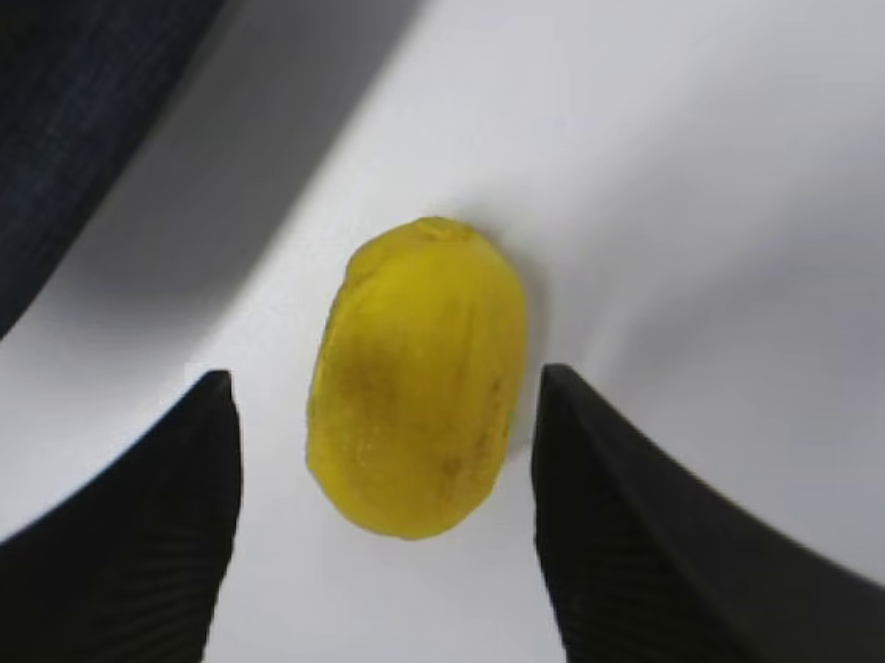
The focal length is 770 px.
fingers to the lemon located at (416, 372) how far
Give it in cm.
about 3.2 cm
